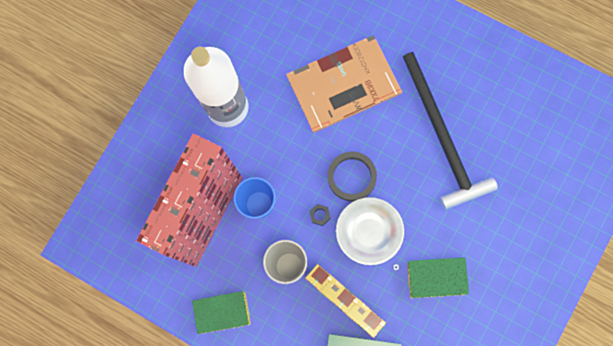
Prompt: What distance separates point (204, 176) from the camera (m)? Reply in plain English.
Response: Relative to the camera, point (204, 176) sits at a depth of 1.25m.

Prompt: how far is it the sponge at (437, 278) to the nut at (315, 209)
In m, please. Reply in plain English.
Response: distance from the sponge at (437, 278) to the nut at (315, 209) is roughly 0.27m

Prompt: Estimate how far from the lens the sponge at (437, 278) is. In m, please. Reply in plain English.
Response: Measured from the camera, the sponge at (437, 278) is 1.44m away.

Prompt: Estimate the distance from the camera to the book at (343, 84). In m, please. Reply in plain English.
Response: Along the camera's viewing axis, the book at (343, 84) is 1.55m out.

